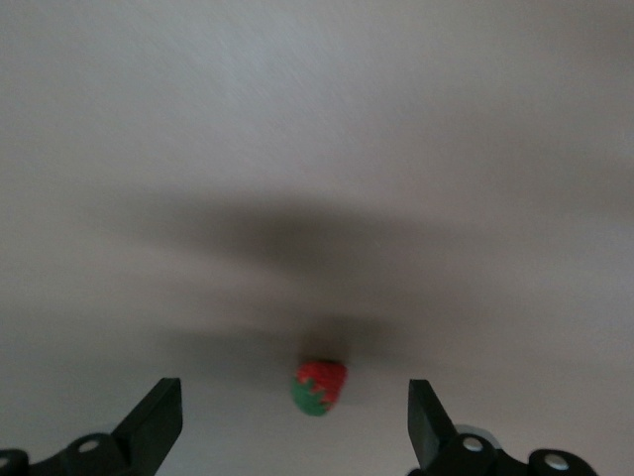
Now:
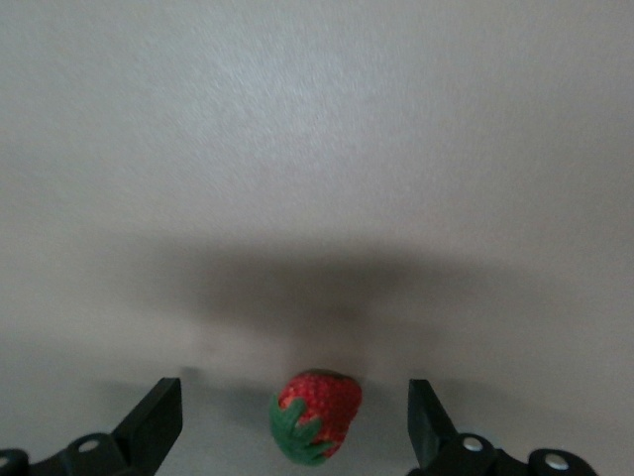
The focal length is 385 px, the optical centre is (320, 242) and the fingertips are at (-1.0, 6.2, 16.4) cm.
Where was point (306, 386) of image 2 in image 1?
[314, 371]
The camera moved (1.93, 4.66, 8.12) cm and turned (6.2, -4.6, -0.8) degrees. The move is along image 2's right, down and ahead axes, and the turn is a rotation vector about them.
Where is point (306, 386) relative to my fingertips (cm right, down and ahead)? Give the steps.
Same point in image 1: (314, 371)
Lens distortion: small
Corrected for the turn = (314, 371) rotated by (-6.2, 4.6, 0.8) degrees = (343, 420)
Disparity in x = 343 − 306 = 37 px
Pixels from centre = 343 − 320 = 23 px
Depth = (focal length × move right − pixels from centre × move ahead) ÷ disparity = (385 × 1.93 − 23 × 8.12) ÷ 37 = (743.05 − 186.76) ÷ 37 = 556.29 ÷ 37 = 15.0 cm
Right of the camera = (x − centre x) × depth ÷ focal length = (306 − 320) × 15.0 ÷ 385 = -0.5 cm
Down from the camera = (y − centre y) × depth ÷ focal length = (386 − 242) × 15.0 ÷ 385 = 5.6 cm
Offset = (right, down, depth) − fingertips = (-0.5, 5.6, 15.0) − (-1.0, 6.2, 16.4) = (0.5, -0.6, -1.4) cm
Would closing now pinch that exact spot? yes
